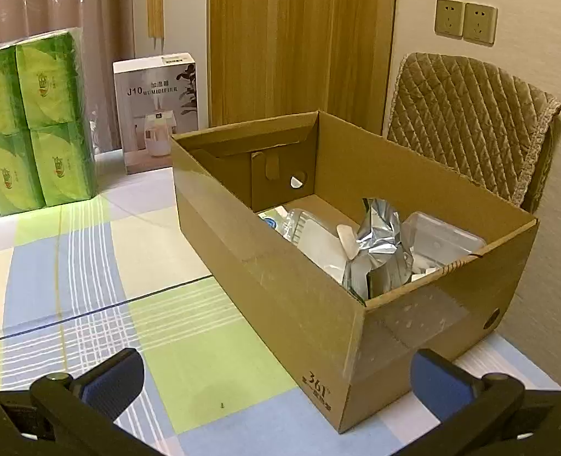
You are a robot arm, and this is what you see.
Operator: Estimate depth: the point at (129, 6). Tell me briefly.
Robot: The camera is 52.1 inches from the point at (129, 6).
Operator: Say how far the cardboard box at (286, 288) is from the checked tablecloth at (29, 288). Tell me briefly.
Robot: I get 12.8 inches.
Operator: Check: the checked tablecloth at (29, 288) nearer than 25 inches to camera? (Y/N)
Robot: Y
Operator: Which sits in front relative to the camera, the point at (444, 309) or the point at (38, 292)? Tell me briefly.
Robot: The point at (444, 309) is nearer.
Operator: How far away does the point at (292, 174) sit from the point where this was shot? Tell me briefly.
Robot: 22.3 inches or so.
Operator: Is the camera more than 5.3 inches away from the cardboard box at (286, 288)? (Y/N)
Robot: Y
